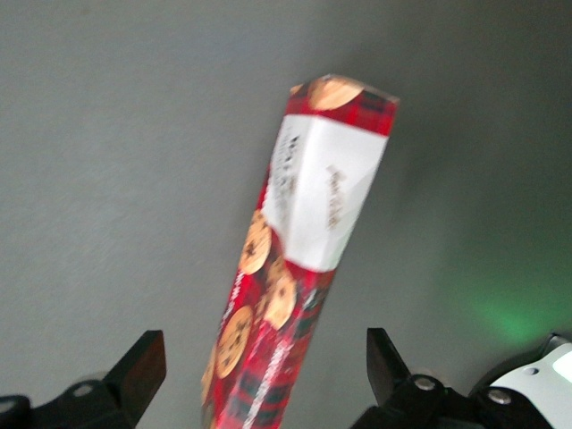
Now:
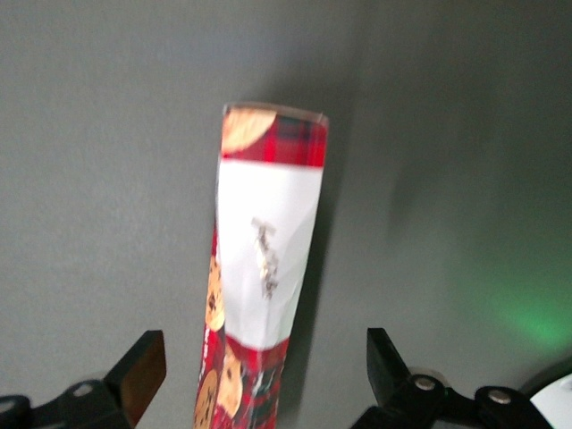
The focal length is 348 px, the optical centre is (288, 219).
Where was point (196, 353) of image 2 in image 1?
[223, 296]
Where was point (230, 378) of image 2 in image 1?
[281, 296]
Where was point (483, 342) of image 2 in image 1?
[464, 327]
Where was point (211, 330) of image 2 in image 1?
[245, 273]
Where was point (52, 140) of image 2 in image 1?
[143, 86]
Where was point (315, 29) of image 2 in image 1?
[376, 37]
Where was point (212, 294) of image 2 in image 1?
[251, 242]
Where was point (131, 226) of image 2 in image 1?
[193, 173]
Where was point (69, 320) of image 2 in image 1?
[120, 247]
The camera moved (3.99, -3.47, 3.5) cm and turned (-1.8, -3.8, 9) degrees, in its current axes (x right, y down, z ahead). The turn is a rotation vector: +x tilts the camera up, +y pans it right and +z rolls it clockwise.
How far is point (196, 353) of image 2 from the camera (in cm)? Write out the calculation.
In image 1: (223, 296)
Lens distortion: small
With the camera's turn undone = (223, 296) rotated by (1.8, 3.8, -9) degrees = (259, 291)
Parallax in x = 259 - 196 = 63 px
Pixels from centre = 259 - 288 = -29 px
Depth = (focal length * move right - pixels from centre * move ahead) / parallax = (348 * 3.99 - (-29) * 3.5) / 63 = (1388.52 - (-101.5)) / 63 = 1490.02 / 63 = 23.7 cm
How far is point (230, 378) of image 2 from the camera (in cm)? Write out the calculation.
In image 1: (281, 296)
Lens distortion: small
With the camera's turn undone = (281, 296) rotated by (1.8, 3.8, -9) degrees = (315, 283)
Parallax in y = 283 - 378 = -95 px
Pixels from centre = 283 - 219 = 64 px
Depth = (focal length * move down - pixels from centre * move ahead) / parallax = (348 * (-3.47) - 64 * 3.5) / (-95) = (-1207.56 - 224) / (-95) = -1431.56 / (-95) = 15.1 cm
